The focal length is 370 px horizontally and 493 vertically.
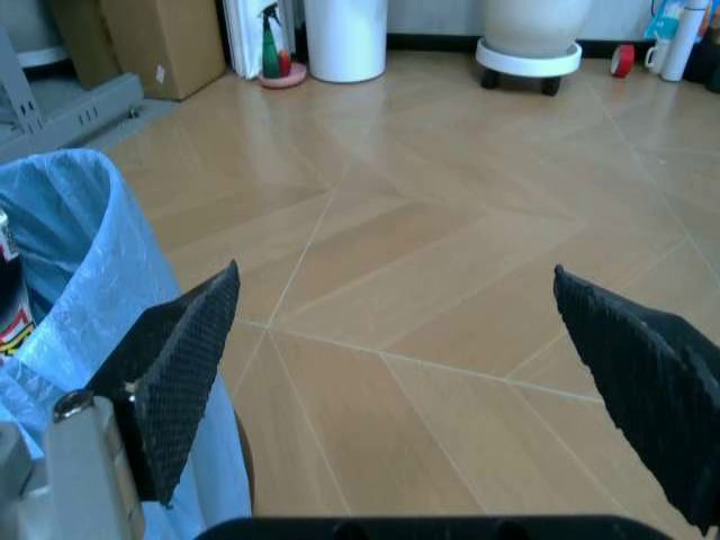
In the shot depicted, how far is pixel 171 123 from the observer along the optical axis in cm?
132.8

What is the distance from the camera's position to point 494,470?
1.563 feet

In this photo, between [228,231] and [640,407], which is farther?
[228,231]

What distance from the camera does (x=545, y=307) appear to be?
2.188ft

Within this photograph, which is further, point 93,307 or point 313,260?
point 313,260

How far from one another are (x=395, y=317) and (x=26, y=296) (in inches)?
19.95

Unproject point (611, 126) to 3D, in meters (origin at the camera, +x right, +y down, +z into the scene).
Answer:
(0.839, -0.363, 1.197)

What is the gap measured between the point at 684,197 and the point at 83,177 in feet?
3.944

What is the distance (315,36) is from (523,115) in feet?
2.853

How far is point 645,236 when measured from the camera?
79.9 cm

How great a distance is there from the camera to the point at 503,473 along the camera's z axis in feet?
1.558

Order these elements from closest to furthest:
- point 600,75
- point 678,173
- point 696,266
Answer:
point 696,266 < point 678,173 < point 600,75

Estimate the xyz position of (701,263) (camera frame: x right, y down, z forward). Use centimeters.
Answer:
(69.9, -1.3, 73.5)

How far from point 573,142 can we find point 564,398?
819mm

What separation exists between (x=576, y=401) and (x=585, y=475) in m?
0.095

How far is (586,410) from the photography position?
1.738ft

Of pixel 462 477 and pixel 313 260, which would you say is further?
pixel 313 260

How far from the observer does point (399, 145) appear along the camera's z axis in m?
1.138

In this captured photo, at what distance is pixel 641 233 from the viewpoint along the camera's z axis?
0.808m

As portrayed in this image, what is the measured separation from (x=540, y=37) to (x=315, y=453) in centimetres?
134.9

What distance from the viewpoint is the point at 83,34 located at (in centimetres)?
141.9

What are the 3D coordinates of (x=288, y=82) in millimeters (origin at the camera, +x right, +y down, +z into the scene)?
(-301, -606, 1542)

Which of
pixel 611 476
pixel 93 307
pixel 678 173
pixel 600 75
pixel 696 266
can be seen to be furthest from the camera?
pixel 600 75
